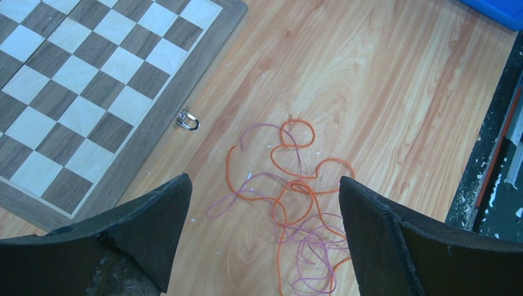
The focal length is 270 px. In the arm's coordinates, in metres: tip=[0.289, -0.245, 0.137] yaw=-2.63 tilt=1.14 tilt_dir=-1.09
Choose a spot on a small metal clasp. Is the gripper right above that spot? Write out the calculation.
Small metal clasp: pixel (184, 115)
Going straight down, the gripper lands at: (254, 197)
Error right in the image ≈ -0.074 m
Error up in the image ≈ 0.079 m
Image right, in the arm's axes = (cos(yaw), sin(yaw)) = (cos(-2.63), sin(-2.63)) = (-0.872, -0.490)
Image up, in the arm's axes = (-sin(yaw), cos(yaw)) = (0.490, -0.872)
Move = error right × image right + error up × image up = -0.074 × (-0.872, -0.490) + 0.079 × (0.490, -0.872) = (0.103, -0.033) m
Goal = tip + move = (0.289, -0.245) + (0.103, -0.033) = (0.392, -0.278) m
Length of the move = √(0.103² + (-0.033)²) = 0.108 m
Lined up (within 0.02 m)? 0.108 ≥ 0.02, so no
